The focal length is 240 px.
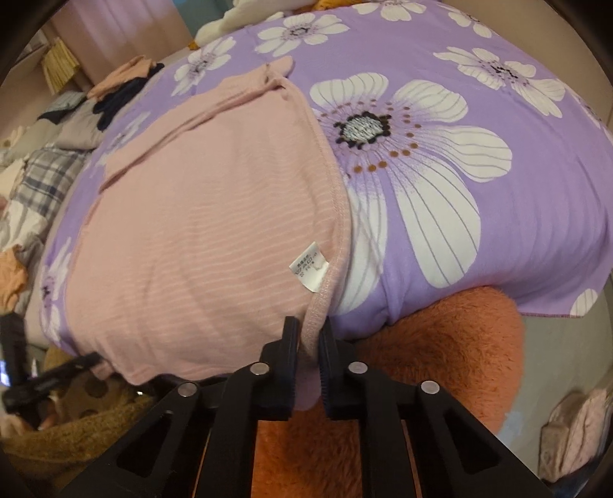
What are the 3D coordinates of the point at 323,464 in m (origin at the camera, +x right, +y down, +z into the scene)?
(0.010, 0.117, 0.100)

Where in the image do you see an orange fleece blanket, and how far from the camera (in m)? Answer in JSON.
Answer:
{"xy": [440, 353], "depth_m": 0.114}

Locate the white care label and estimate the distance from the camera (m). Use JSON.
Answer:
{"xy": [309, 266], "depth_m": 0.120}

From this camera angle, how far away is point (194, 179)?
0.18m

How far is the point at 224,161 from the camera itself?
7.16 inches

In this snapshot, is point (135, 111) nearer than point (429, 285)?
No

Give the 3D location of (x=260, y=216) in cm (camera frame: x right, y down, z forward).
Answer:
(-2.8, -2.9, 14.3)

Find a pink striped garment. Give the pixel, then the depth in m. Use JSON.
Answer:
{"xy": [199, 237], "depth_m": 0.151}

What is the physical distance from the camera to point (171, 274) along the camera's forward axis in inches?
5.82

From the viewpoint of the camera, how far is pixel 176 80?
0.48m

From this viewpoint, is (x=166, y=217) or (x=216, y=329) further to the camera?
(x=166, y=217)

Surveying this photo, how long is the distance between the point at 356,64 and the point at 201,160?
24.5 cm

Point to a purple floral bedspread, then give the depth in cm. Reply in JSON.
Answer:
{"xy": [440, 115], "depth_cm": 14.8}

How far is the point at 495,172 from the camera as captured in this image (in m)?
0.12

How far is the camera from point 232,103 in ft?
0.79

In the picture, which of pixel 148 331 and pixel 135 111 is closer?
pixel 148 331

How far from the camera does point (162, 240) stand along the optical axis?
16.3cm

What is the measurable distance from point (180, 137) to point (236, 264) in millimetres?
244

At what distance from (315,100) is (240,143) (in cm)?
9.1

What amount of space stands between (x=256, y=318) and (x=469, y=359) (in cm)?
12.7

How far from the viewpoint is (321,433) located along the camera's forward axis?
0.370 ft
